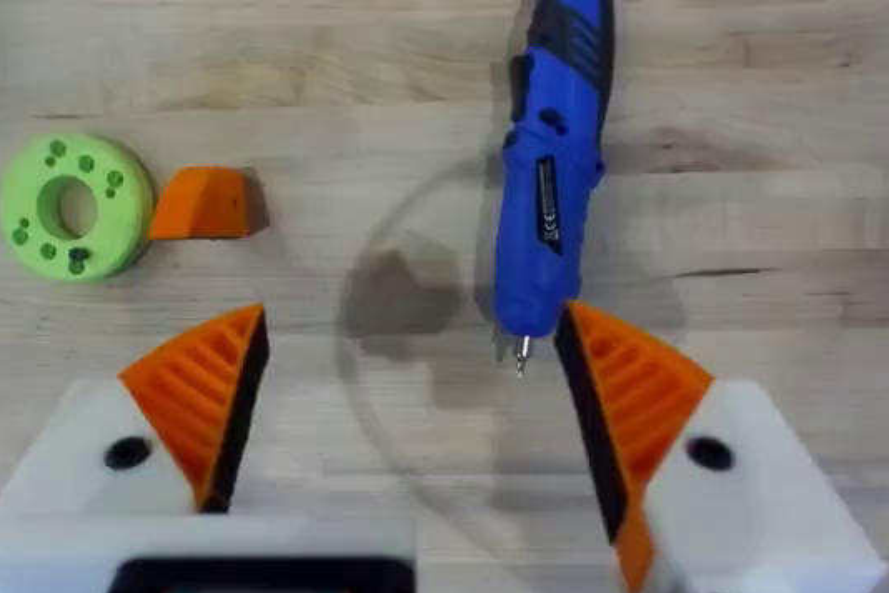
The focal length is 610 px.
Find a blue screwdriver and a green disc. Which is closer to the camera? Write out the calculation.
Blue screwdriver: at (565, 65), depth ≈ 31.6 cm
Green disc: at (60, 159), depth ≈ 35.7 cm
Depths: 31.6 < 35.7
Closer to the camera: blue screwdriver
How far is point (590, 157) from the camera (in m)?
0.322
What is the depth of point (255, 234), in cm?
37.3
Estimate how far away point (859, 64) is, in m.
0.341
